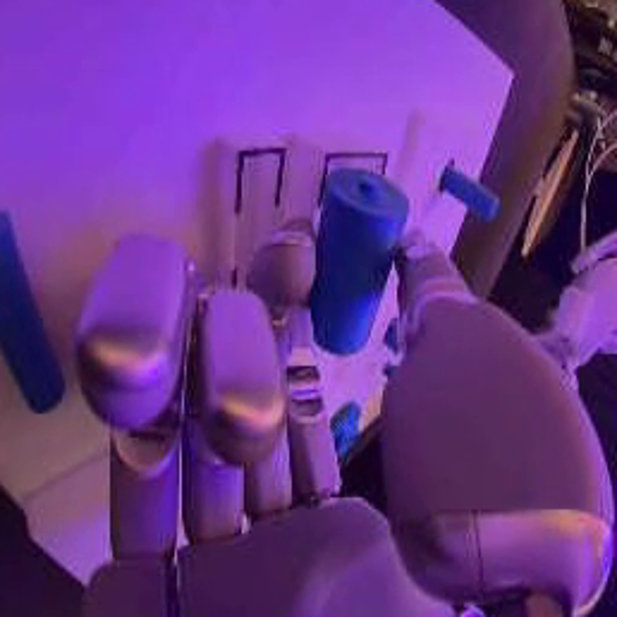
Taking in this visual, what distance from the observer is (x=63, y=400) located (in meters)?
0.105

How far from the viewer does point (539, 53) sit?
0.257 metres

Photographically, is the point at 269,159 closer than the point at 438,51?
Yes

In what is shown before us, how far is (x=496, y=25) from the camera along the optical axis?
0.179 metres

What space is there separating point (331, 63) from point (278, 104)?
0.028 meters

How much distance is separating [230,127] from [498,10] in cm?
21.8

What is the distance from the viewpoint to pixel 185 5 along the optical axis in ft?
0.245

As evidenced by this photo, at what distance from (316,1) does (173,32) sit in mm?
54

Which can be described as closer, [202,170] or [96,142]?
[96,142]

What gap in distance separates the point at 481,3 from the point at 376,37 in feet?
0.364

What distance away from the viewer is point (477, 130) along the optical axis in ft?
0.752

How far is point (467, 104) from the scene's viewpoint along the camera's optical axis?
0.656 feet

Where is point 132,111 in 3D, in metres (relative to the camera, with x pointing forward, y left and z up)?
(0.081, 0.052, 0.046)

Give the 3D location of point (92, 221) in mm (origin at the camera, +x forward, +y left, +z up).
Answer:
(87, 67, 22)

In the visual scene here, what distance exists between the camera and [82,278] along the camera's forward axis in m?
0.092

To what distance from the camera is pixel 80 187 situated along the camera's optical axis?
0.261 feet

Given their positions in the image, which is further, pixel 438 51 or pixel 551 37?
pixel 551 37

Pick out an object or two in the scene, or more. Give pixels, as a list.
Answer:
- upright blue cylinder (357, 257)
